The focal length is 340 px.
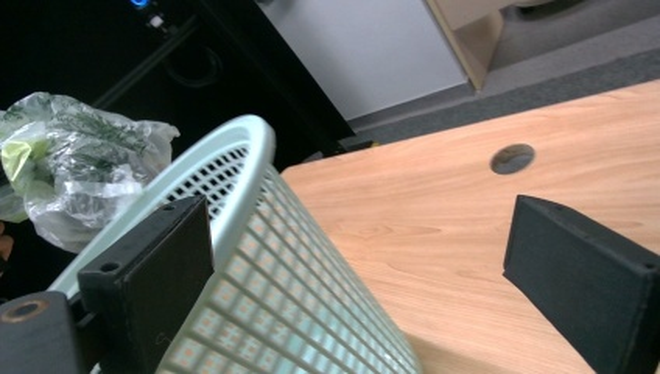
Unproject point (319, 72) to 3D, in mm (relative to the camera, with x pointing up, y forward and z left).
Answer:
(652, 1933, 54)

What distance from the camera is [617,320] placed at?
0.210 ft

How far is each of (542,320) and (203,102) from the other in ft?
5.374

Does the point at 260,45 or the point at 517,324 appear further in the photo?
the point at 260,45

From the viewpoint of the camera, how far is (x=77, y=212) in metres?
0.348

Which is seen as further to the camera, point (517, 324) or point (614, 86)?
point (614, 86)

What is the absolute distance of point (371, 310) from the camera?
0.810ft

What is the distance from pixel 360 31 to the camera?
1663 millimetres

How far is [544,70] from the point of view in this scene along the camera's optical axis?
144.6 cm

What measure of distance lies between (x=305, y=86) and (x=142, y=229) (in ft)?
5.894

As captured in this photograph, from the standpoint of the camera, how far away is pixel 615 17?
1.387 m

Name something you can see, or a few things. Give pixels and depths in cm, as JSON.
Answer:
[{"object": "bag", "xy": [77, 164], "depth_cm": 35.7}, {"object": "basket wall", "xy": [296, 296], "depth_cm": 17.4}]

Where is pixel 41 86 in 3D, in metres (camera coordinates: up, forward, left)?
(0.351, 1.178, 1.010)

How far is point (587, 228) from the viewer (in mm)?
73

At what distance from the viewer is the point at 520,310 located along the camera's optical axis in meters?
0.285

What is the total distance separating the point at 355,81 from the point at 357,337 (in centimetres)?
181.5

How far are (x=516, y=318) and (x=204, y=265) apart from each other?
0.285m
